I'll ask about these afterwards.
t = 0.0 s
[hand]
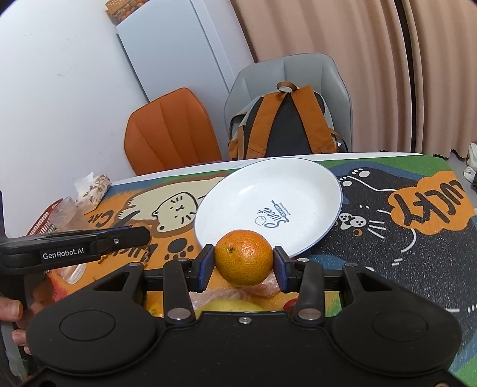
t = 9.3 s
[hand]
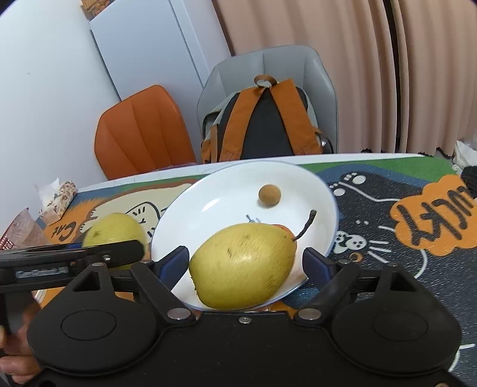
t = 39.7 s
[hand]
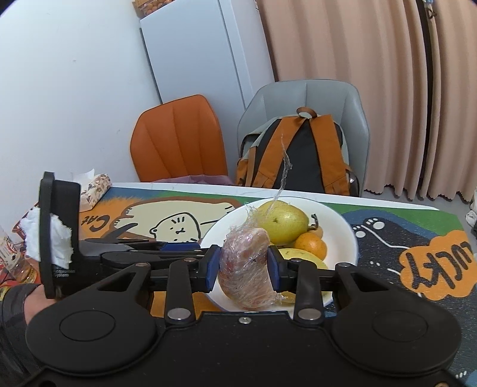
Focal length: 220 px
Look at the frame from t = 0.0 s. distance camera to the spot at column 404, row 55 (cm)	84.7
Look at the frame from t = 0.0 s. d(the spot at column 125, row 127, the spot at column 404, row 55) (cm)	164.8
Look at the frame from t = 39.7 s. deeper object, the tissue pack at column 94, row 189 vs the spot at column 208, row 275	tissue pack at column 94, row 189
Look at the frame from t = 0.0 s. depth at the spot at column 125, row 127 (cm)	101.9
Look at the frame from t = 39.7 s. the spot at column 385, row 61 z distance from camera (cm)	90.4
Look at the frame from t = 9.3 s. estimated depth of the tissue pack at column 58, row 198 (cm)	48.3
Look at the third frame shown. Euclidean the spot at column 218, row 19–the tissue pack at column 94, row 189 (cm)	86.2
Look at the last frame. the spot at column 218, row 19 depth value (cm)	75.5
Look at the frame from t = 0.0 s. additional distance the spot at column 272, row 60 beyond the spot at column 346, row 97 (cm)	17.0
